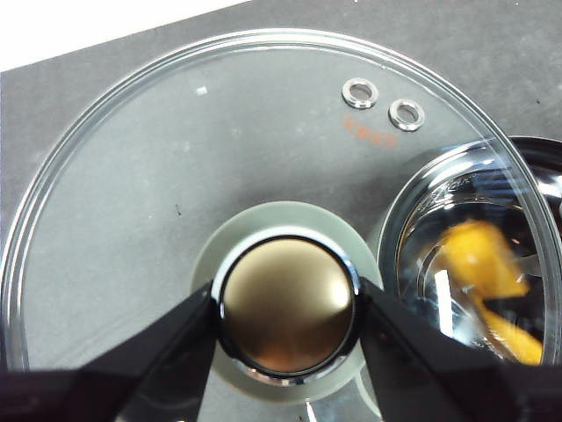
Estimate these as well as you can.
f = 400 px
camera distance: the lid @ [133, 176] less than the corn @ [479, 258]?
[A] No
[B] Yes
A

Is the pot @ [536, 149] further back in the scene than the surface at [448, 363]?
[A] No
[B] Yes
B

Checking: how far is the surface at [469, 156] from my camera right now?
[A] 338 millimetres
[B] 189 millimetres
A

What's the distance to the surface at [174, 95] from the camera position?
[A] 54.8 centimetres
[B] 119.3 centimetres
A

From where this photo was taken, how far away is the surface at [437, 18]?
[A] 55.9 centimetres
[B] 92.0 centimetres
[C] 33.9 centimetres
A

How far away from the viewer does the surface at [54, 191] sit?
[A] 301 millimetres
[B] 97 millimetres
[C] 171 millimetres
C

